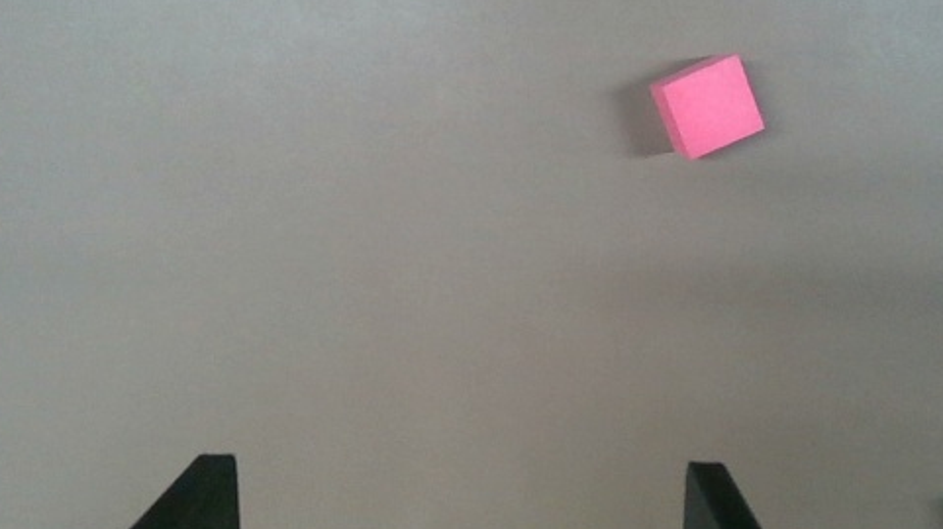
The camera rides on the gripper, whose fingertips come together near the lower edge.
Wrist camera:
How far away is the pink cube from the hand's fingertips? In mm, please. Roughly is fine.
449 millimeters

